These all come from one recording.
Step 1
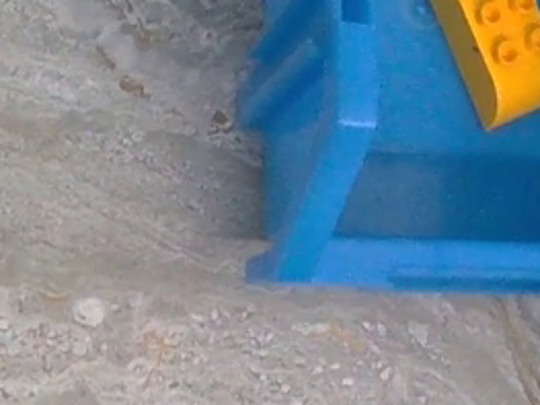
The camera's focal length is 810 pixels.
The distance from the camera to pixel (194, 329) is 29 cm.
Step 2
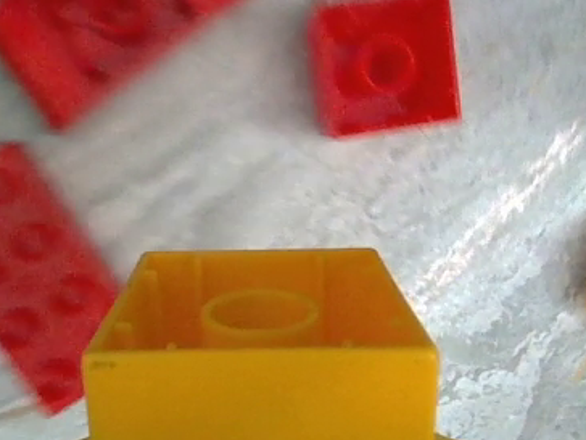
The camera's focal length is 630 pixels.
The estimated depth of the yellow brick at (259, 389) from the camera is 5 cm.
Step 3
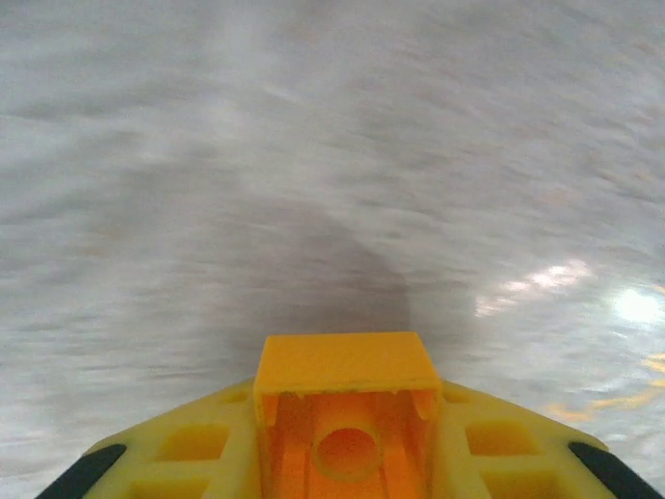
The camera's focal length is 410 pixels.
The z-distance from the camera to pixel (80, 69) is 10 cm.
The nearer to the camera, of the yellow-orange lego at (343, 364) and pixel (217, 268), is the yellow-orange lego at (343, 364).
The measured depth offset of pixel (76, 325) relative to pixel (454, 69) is 2 cm.
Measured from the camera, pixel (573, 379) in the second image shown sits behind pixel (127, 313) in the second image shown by 13 cm.
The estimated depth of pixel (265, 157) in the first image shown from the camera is 30 cm.
